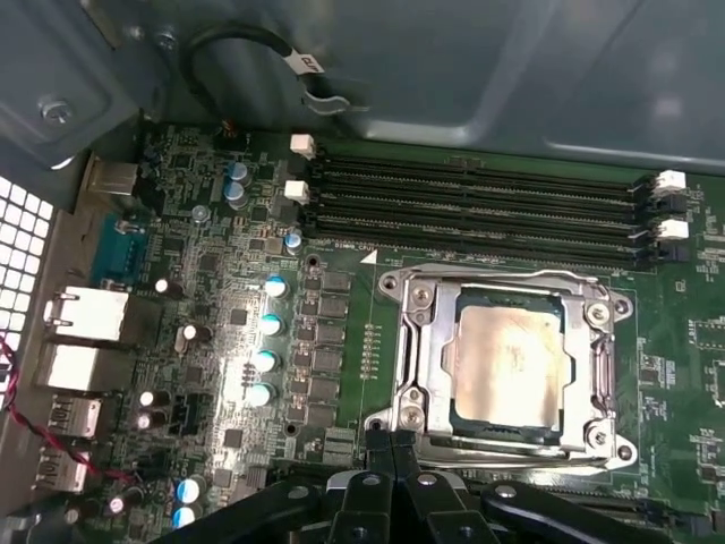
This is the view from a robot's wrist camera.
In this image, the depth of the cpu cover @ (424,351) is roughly 172 mm.
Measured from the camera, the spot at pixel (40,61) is 113 mm away.
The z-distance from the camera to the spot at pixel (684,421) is 172 mm.
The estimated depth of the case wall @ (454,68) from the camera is 154 mm.
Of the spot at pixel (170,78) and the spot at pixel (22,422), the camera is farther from the spot at pixel (170,78).
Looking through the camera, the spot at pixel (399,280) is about 182 mm away.
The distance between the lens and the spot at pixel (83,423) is 156 mm.
